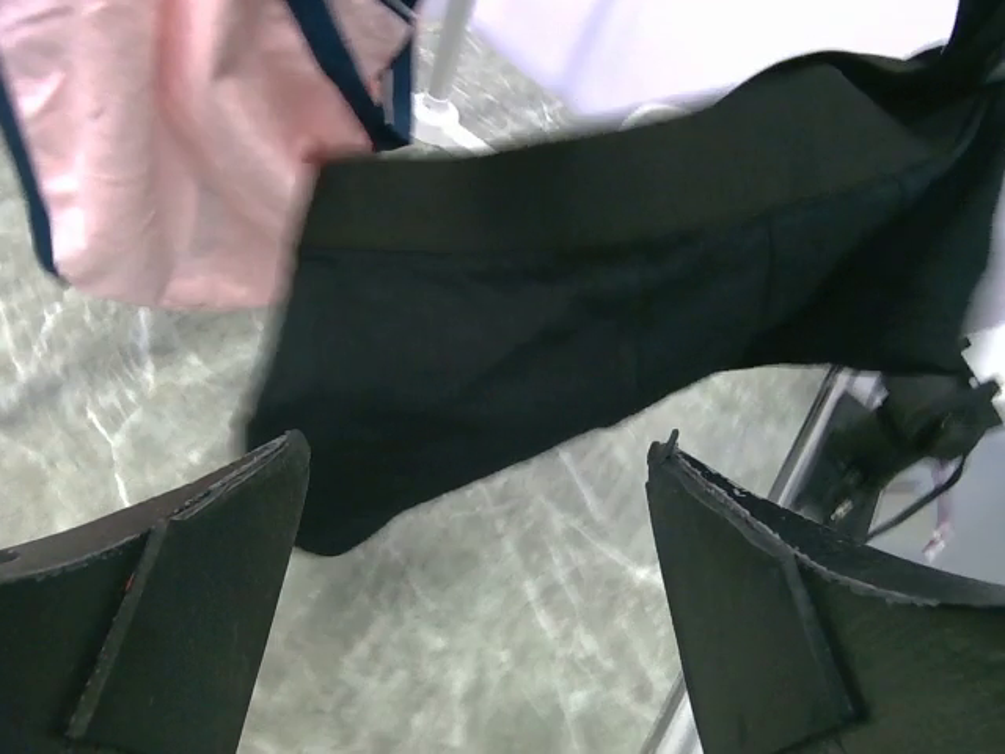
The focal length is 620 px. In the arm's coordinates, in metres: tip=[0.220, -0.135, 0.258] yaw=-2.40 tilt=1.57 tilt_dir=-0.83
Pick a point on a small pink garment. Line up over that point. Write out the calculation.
Small pink garment: at (176, 118)
Spot straight below the gripper: (336, 689)
Gap right in the image ≈ -0.108 m
Gap up in the image ≈ 0.121 m
Image right, in the arm's axes = (cos(yaw), sin(yaw)) = (cos(-2.40), sin(-2.40)) = (-0.737, -0.675)
Image up, in the arm's axes = (-sin(yaw), cos(yaw)) = (0.675, -0.737)
Move = gap right · image right + gap up · image up = -0.108 · (-0.737, -0.675) + 0.121 · (0.675, -0.737) = (0.161, -0.016) m
Target = tip + move = (0.220, -0.135) + (0.161, -0.016) = (0.381, -0.151) m
Distance to move = √(0.161² + (-0.016)²) = 0.162 m
Already lined up (within 0.02 m)? 0.162 ≥ 0.02, so no
